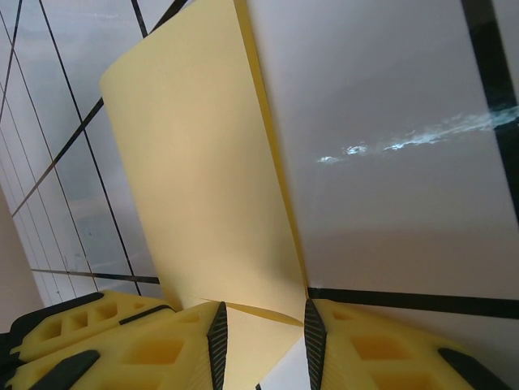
1. What translation, sideways and vertical only, points the jaws at the yellow paper sheet at (181, 97)? Report lengths in mm.
30 mm to the left / 54 mm up
2. After going 24 mm forward, am I still short of the yellow paper sheet at (181, 97)?
yes
